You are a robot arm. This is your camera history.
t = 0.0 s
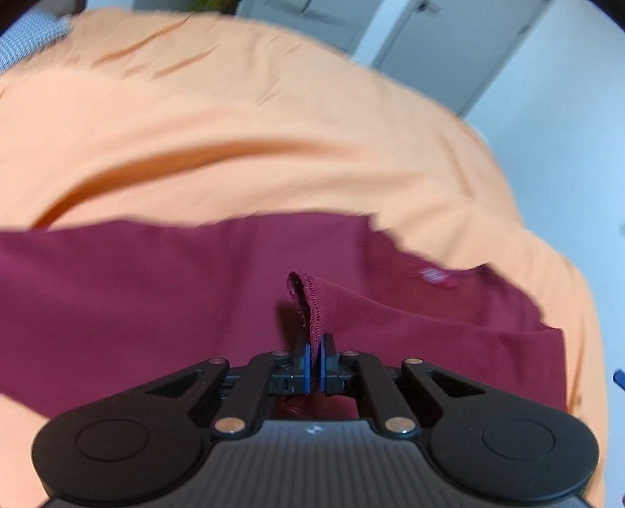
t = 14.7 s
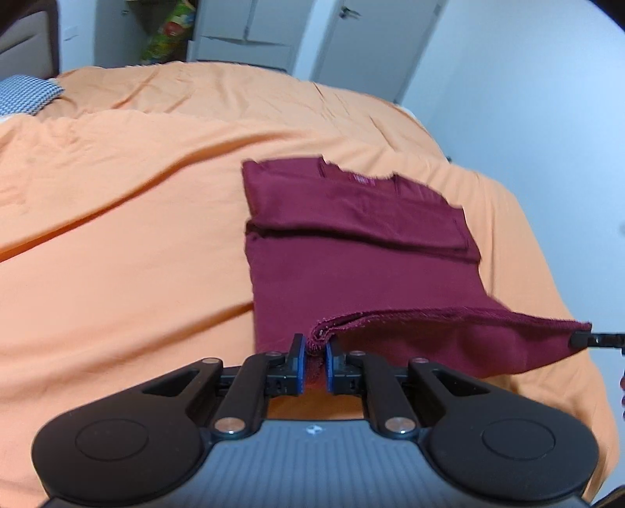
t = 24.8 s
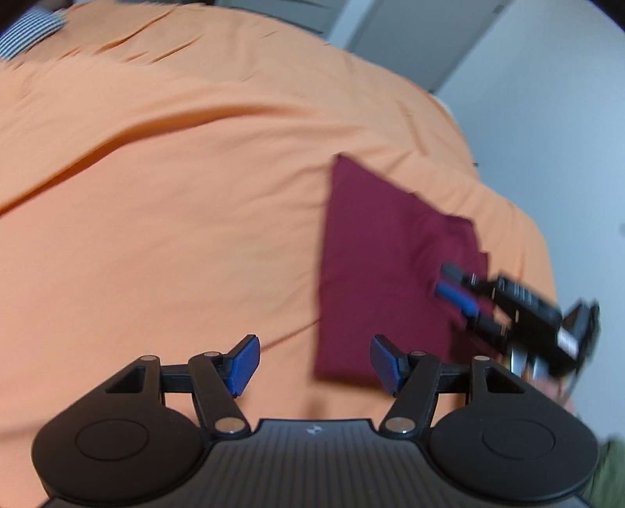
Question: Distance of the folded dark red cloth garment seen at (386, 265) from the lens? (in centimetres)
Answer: 34 cm

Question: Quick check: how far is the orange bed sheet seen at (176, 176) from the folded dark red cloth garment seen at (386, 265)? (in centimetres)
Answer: 27 cm

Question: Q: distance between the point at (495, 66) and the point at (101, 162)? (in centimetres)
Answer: 273 cm

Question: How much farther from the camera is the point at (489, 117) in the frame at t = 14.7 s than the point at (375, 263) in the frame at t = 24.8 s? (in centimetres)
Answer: 137 cm

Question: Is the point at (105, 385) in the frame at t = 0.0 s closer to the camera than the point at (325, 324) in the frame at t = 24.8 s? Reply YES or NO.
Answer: YES

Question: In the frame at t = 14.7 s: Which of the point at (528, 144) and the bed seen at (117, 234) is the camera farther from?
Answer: the point at (528, 144)

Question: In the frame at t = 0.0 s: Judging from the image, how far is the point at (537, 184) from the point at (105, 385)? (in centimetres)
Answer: 222 cm

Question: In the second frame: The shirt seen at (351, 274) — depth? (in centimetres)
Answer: 40 cm

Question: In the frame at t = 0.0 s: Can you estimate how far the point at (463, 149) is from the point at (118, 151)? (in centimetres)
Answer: 94 cm

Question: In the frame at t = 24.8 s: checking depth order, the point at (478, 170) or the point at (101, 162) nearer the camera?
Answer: the point at (101, 162)

